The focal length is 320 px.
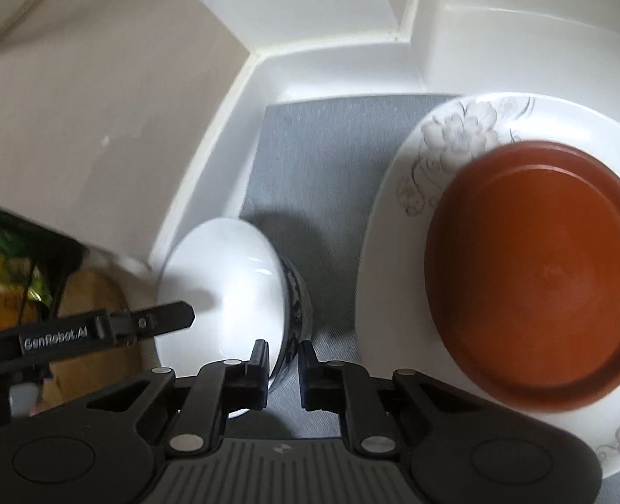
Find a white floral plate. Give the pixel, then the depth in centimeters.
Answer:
(447, 129), 18.1 centimeters

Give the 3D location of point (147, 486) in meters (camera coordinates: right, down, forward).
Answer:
(-0.026, 0.038, 0.038)

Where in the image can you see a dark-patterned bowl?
(296, 314)

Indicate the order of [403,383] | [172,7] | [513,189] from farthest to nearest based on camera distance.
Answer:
1. [172,7]
2. [513,189]
3. [403,383]

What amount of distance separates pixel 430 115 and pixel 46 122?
0.780ft

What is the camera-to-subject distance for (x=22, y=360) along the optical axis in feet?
0.312

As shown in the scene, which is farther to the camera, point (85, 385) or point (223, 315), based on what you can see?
point (85, 385)

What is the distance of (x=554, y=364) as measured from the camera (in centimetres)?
13.0

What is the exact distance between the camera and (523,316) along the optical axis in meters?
0.147

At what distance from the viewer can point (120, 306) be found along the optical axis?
31.4 centimetres

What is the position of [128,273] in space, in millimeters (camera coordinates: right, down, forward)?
(-205, 22, 334)

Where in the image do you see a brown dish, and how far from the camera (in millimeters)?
(535, 292), 148 millimeters

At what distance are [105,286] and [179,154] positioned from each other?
209mm

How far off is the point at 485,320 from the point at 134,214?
24.1 cm

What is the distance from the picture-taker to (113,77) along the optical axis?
174 millimetres

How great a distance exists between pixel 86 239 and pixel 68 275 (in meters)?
0.309

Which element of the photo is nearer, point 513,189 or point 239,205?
point 513,189

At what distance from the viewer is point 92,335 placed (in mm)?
129

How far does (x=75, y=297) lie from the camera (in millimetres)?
374

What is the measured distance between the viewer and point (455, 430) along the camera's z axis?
5.7cm
